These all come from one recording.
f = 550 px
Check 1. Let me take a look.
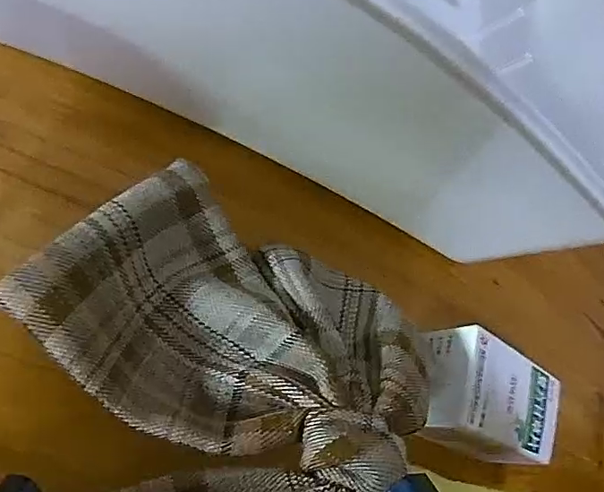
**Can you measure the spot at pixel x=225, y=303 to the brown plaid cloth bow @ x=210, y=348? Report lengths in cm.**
Around 1.0cm.

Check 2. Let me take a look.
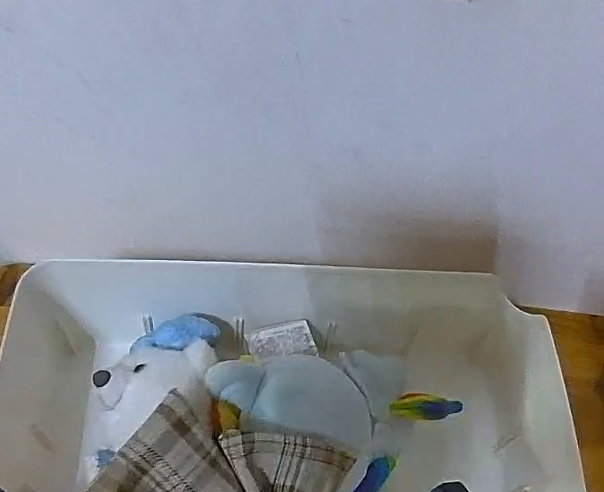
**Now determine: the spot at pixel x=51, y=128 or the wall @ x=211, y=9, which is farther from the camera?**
The more distant is the spot at pixel x=51, y=128.

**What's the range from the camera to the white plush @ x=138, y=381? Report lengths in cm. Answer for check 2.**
26.9cm.

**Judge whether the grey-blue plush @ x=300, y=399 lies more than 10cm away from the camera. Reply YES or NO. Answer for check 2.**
YES

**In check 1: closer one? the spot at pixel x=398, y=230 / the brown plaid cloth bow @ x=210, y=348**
Looks like the brown plaid cloth bow @ x=210, y=348.

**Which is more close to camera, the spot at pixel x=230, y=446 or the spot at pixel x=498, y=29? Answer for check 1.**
Going with the spot at pixel x=230, y=446.

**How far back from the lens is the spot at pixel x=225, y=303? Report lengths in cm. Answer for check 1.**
It's about 11.7cm away.

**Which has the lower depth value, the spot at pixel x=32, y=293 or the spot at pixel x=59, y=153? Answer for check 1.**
Looks like the spot at pixel x=32, y=293.

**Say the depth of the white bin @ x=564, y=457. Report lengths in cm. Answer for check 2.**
26.1cm from the camera.

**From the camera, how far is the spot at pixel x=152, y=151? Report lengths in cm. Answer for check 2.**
Maybe 31.4cm.

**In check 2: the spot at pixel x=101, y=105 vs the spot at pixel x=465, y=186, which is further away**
The farther one is the spot at pixel x=465, y=186.

